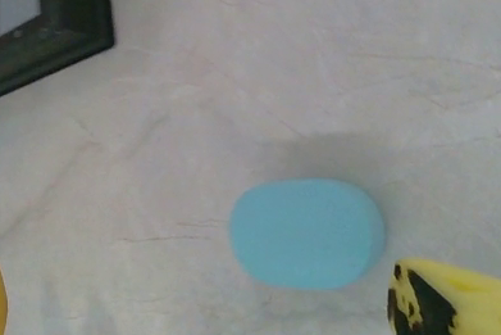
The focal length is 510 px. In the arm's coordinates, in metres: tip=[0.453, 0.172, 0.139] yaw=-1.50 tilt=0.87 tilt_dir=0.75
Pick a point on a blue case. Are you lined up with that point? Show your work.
Blue case: at (306, 232)
Where the gripper would land if lowered straight down: (374, 239)
Offset right in the image ≈ -0.025 m
Offset up in the image ≈ 0.001 m
Image right, in the arm's axes = (cos(yaw), sin(yaw)) = (cos(-1.50), sin(-1.50)) = (0.071, -0.997)
Image up, in the arm's axes = (-sin(yaw), cos(yaw)) = (0.997, 0.071)
Move = offset right * image right + offset up * image up = -0.025 * (0.071, -0.997) + 0.001 * (0.997, 0.071) = (-0.001, 0.025) m
Goal = tip + move = (0.453, 0.172) + (-0.001, 0.025) = (0.452, 0.197) m
Length of the move = sqrt((-0.001)^2 + 0.025^2) = 0.025 m
Lined up (within 0.02 m)? 0.025 >= 0.02, so no
